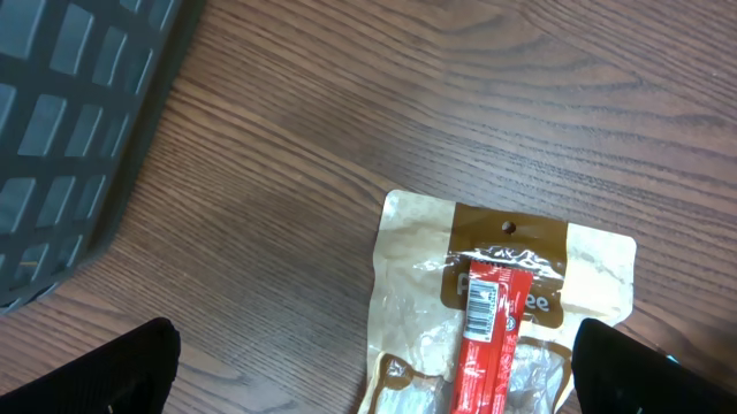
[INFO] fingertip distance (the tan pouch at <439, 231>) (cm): 14.9
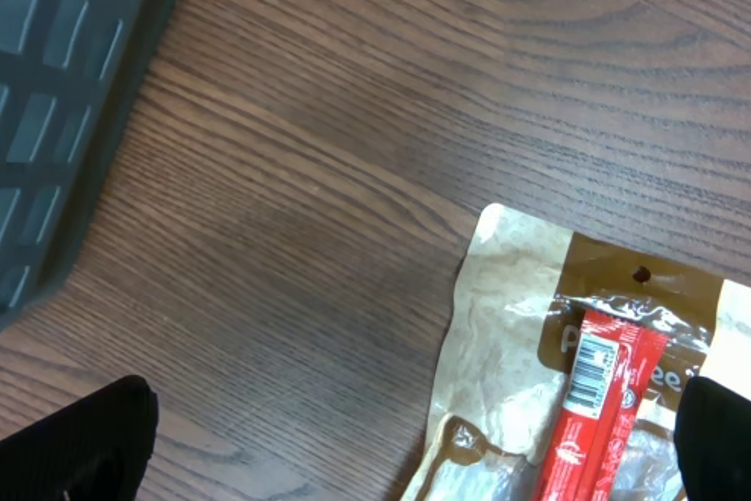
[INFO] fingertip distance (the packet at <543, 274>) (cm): 15.7
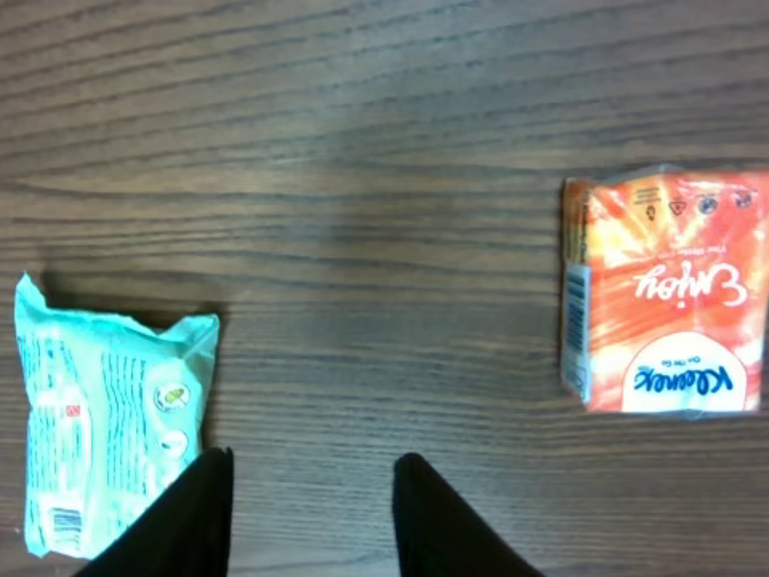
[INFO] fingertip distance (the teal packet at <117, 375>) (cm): 11.9
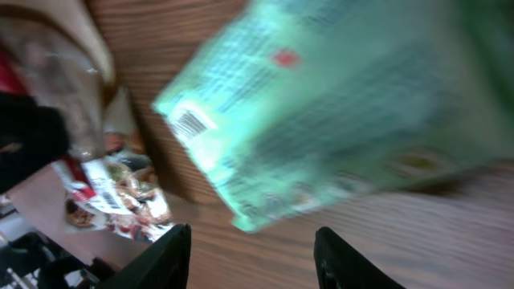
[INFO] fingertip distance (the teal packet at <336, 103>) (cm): 5.6
